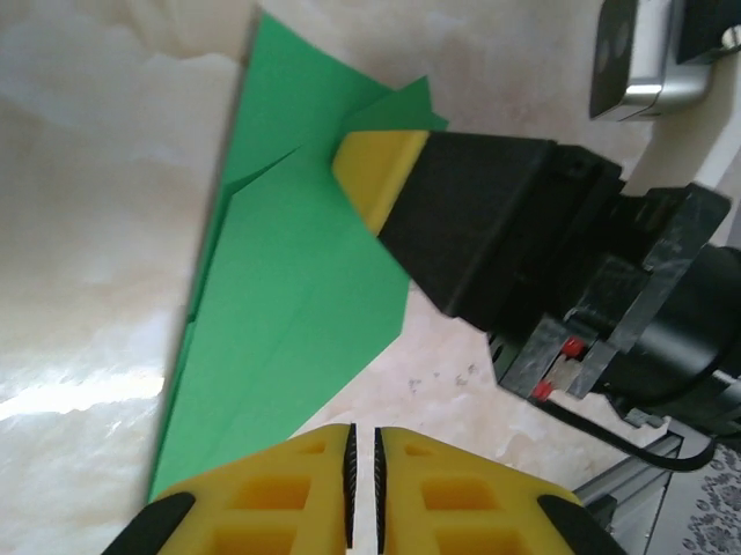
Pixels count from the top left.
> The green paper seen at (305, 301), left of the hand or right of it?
Left
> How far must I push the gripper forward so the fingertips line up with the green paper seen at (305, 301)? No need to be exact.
About 8cm
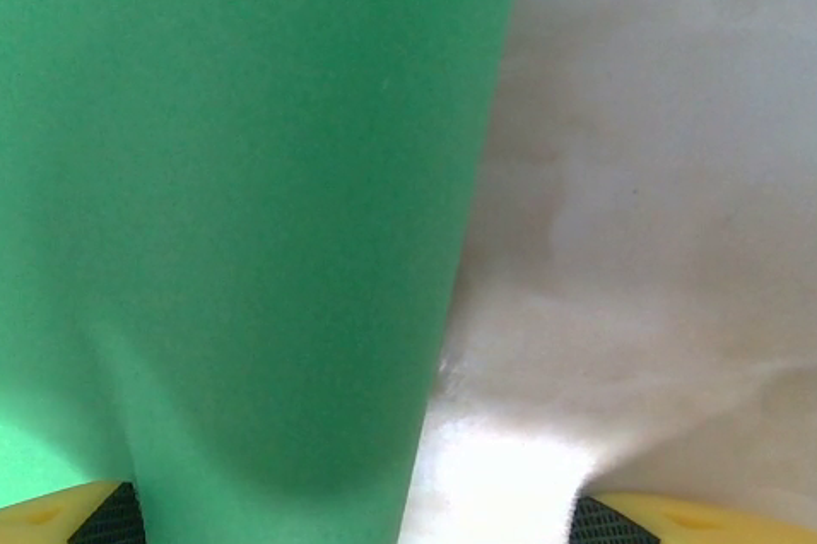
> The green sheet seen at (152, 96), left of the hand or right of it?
Left
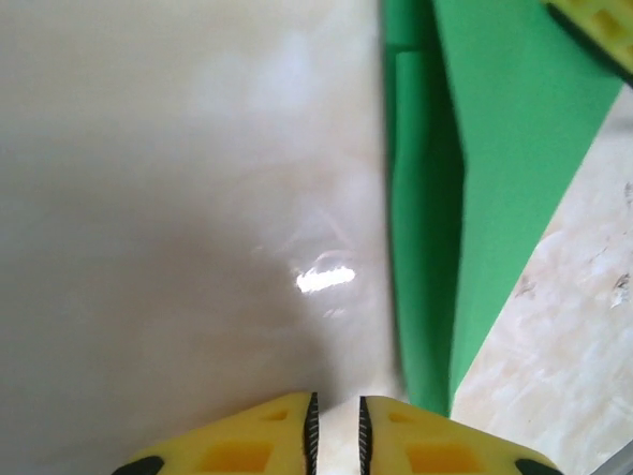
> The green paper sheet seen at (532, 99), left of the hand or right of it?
Right
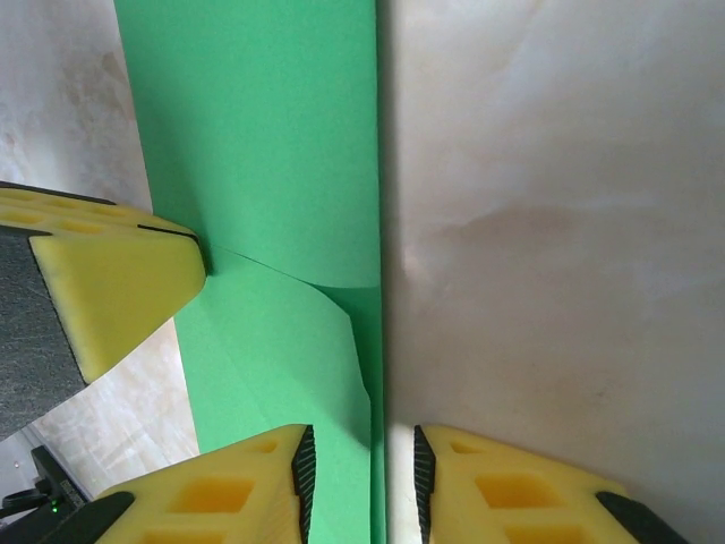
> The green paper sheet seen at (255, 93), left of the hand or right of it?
Left
